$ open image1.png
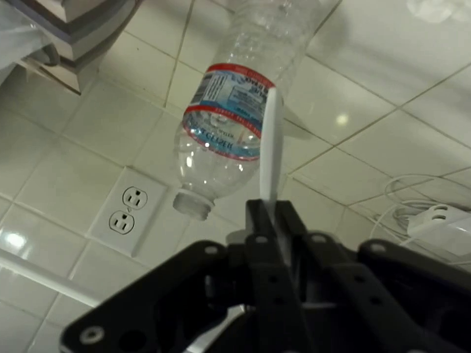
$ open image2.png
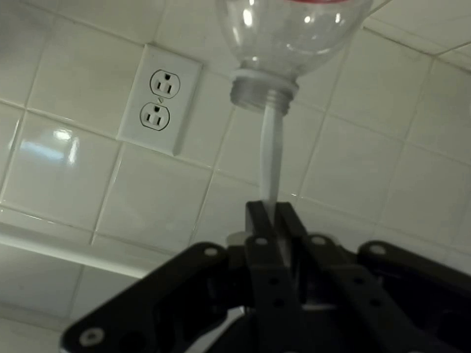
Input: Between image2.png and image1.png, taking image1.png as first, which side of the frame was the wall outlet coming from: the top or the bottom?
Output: The bottom.
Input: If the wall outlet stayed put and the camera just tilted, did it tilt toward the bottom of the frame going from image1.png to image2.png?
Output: Yes.
